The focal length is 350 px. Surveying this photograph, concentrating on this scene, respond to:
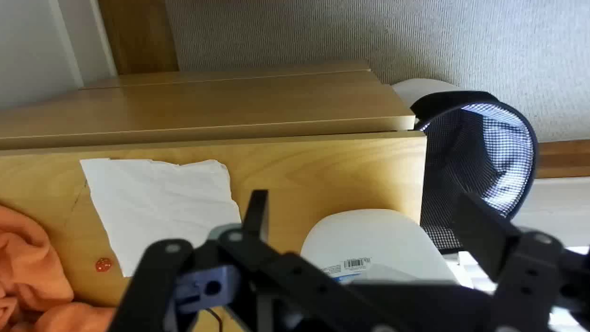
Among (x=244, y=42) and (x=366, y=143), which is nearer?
(x=366, y=143)

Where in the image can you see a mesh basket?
[473,157]

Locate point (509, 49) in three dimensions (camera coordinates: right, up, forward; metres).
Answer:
(0.663, 0.360, 1.074)

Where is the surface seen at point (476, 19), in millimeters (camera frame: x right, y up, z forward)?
(545, 440, 1045)

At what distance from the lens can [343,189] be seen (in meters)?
0.469

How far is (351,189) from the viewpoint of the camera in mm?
467

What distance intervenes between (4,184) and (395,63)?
40.51 inches

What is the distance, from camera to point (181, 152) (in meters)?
0.461

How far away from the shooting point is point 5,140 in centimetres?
51.6

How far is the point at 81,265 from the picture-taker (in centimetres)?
56.0

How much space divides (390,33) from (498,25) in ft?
1.048

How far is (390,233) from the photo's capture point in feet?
1.236

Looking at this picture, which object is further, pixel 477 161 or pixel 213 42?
pixel 213 42

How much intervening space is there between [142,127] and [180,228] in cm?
16.0

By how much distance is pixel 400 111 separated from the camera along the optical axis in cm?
48.2

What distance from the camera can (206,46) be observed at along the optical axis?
1.145m

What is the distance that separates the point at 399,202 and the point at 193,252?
0.401m
